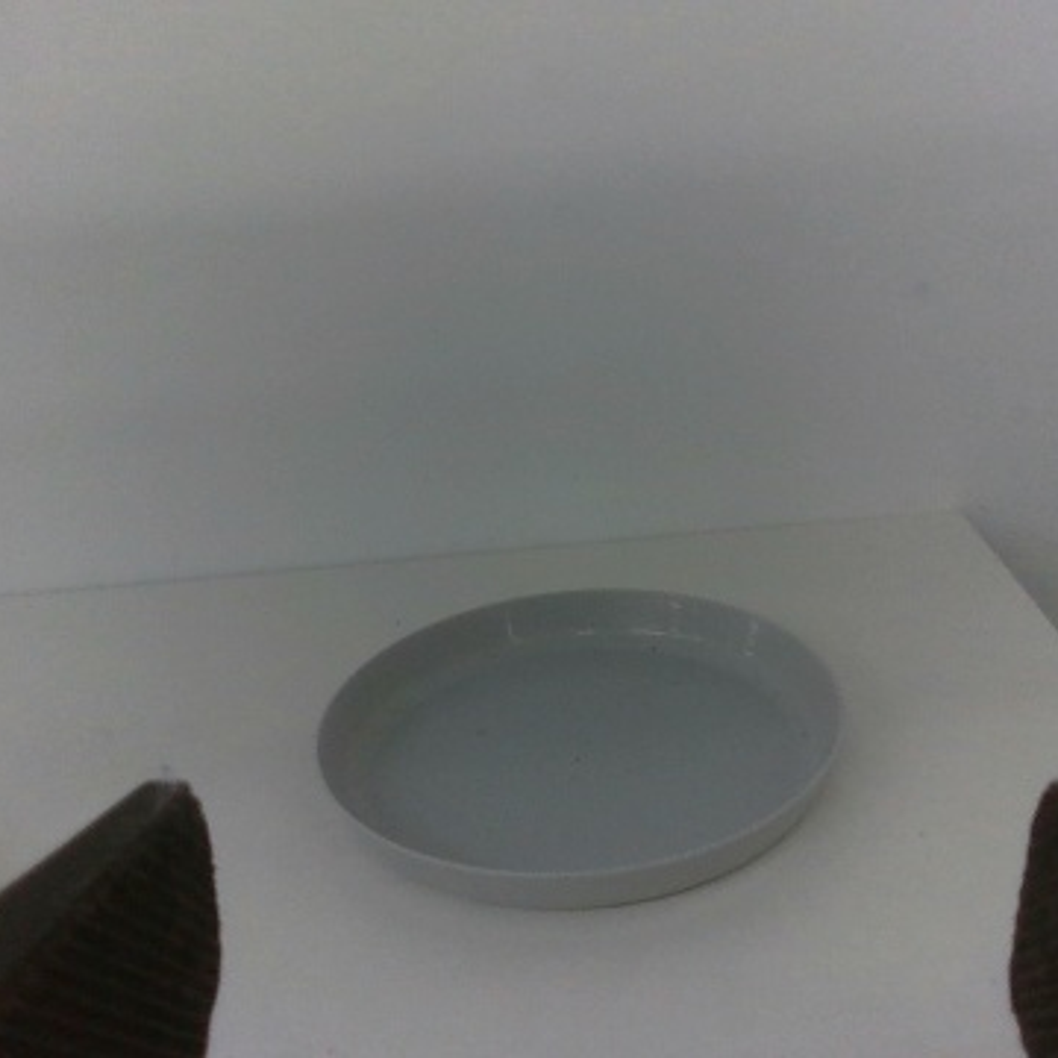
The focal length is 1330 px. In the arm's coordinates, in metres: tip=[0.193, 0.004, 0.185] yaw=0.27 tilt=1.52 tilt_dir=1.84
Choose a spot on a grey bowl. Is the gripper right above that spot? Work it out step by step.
Grey bowl: at (583, 745)
Going straight down, the gripper lands: below the image
Offset right in the image ≈ -0.004 m
Offset up in the image ≈ 0.320 m
Image right, in the arm's axes = (cos(yaw), sin(yaw)) = (cos(0.27), sin(0.27)) = (0.964, 0.267)
Image up, in the arm's axes = (-sin(yaw), cos(yaw)) = (-0.267, 0.964)
Move = offset right × image right + offset up × image up = -0.004 × (0.964, 0.267) + 0.320 × (-0.267, 0.964) = (-0.089, 0.307) m
Target = tip + move = (0.193, 0.004) + (-0.089, 0.307) = (0.104, 0.311) m
Length of the move = √((-0.089)² + 0.307²) = 0.320 m
Lined up (within 0.02 m)? 0.320 ≥ 0.02, so no
